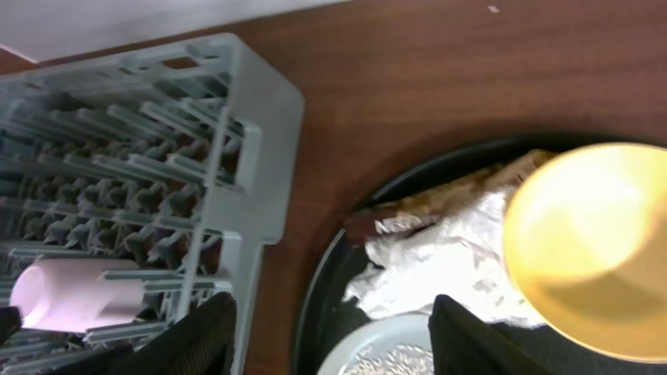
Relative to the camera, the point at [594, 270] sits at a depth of 9.0 inches.
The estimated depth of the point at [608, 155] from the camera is 8.1 inches.
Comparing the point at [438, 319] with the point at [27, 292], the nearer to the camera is the point at [438, 319].
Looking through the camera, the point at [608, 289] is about 8.8 inches away.
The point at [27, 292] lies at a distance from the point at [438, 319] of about 14.0 inches.
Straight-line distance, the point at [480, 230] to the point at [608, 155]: 3.4 inches.
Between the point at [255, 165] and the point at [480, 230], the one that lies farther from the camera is the point at [255, 165].
